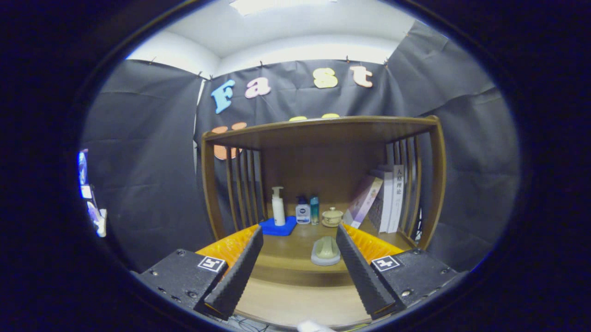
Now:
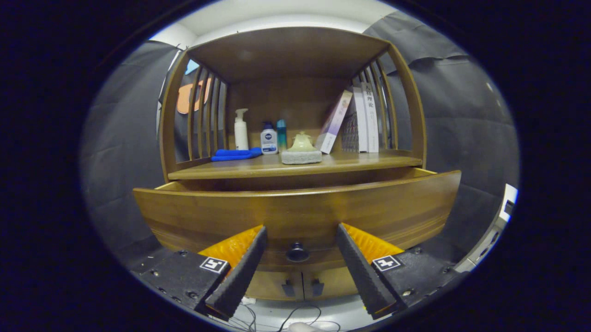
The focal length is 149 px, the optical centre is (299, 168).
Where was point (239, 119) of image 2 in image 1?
[276, 196]
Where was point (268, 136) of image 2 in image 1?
[302, 211]
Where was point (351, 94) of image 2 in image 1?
[381, 182]
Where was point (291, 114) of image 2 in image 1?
[323, 185]
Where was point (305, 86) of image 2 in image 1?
[338, 157]
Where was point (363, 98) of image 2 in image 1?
[392, 186]
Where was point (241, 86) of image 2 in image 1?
[273, 152]
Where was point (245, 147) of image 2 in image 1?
[282, 221]
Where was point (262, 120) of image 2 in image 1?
[297, 195]
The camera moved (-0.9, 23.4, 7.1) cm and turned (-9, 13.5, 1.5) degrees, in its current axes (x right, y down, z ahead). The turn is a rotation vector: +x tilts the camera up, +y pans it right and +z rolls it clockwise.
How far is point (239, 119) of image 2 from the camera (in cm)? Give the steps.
In image 1: (276, 196)
Lens distortion: too large to triangulate
Depth ≈ 46.4 cm
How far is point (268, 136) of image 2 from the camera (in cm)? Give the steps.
In image 1: (302, 211)
Lens distortion: too large to triangulate
Depth ≈ 51.9 cm
